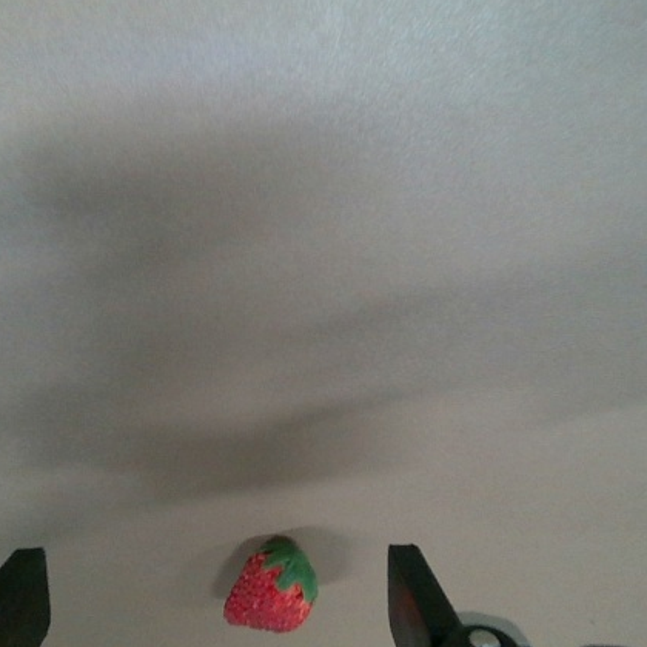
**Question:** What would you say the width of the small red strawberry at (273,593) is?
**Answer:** 0.029 metres, roughly.

